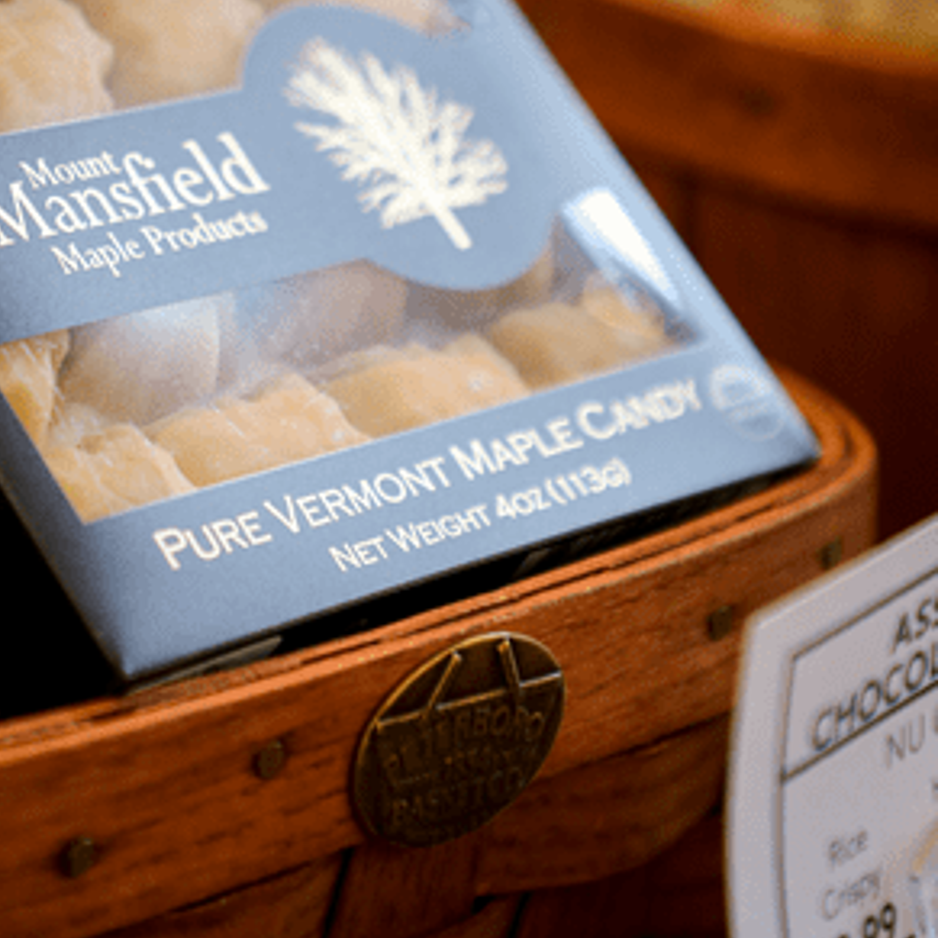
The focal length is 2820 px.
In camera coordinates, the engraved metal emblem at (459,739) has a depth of thirteen inches.
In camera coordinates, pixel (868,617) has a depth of thirteen inches.
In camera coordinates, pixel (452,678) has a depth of thirteen inches.
